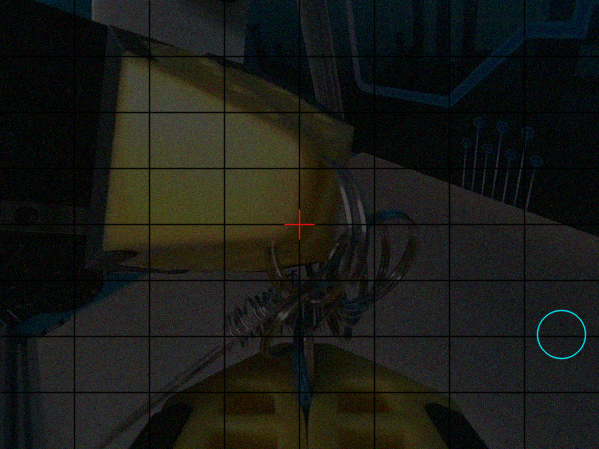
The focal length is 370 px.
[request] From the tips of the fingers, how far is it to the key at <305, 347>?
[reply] 0.026 meters, roughly.
